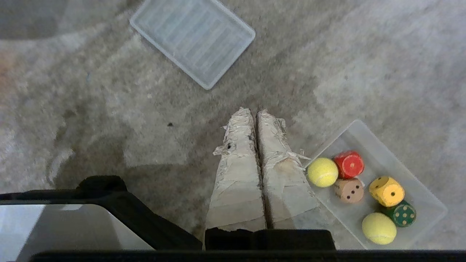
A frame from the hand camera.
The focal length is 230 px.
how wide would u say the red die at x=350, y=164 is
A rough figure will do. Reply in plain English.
Side to side, the width of the red die at x=350, y=164 is about 2 inches.
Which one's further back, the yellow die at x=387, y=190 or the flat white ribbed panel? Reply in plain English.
Out of the yellow die at x=387, y=190 and the flat white ribbed panel, the one further from the camera is the flat white ribbed panel.
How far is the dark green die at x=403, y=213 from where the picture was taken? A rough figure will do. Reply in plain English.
The distance between the lens and the dark green die at x=403, y=213 is 19 inches.
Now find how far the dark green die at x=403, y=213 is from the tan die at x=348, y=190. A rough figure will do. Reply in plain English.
The direct distance between the tan die at x=348, y=190 and the dark green die at x=403, y=213 works out to 5 inches.
